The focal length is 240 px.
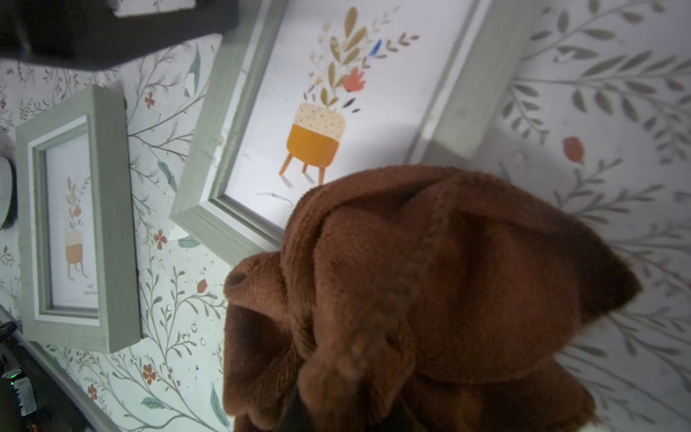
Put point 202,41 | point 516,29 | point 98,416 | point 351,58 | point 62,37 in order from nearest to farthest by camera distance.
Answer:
point 62,37 < point 516,29 < point 351,58 < point 202,41 < point 98,416

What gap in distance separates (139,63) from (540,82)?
0.893 ft

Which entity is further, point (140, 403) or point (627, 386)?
point (140, 403)

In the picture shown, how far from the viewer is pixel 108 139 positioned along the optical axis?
7.57 inches

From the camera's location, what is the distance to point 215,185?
14.4 centimetres

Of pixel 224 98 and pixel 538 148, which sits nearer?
pixel 538 148

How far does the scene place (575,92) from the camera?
94 mm

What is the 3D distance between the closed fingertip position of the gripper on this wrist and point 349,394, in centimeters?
4.2

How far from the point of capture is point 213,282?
16.8 cm

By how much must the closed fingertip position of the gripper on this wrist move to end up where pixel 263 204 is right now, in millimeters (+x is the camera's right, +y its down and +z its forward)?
(-45, -55, 44)

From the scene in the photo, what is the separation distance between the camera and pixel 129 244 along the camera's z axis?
7.76 inches

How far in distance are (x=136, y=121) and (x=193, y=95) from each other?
0.227 ft

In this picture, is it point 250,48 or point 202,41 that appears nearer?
point 250,48

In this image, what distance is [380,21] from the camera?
0.368ft

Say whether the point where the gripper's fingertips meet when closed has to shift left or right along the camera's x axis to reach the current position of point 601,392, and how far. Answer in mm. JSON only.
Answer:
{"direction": "right", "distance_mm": 99}

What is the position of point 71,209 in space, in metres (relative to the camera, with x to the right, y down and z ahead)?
(-0.246, -0.002, 0.219)

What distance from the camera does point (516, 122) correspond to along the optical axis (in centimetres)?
10.0

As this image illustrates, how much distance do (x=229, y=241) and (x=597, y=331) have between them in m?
0.170

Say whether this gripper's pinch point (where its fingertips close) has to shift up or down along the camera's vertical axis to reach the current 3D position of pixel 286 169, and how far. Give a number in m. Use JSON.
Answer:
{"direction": "up", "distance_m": 0.073}

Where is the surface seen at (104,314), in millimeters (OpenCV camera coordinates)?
(-180, 72, 183)

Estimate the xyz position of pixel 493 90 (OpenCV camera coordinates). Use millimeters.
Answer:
(60, -44, 95)

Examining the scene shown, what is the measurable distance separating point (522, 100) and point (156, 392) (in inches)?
11.83

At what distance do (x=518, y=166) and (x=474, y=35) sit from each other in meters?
0.053

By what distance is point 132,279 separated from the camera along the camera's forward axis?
19.7 centimetres

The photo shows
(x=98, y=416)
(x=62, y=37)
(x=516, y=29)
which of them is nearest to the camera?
(x=62, y=37)

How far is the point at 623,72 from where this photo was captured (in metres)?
0.088

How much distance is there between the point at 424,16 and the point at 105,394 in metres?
0.364
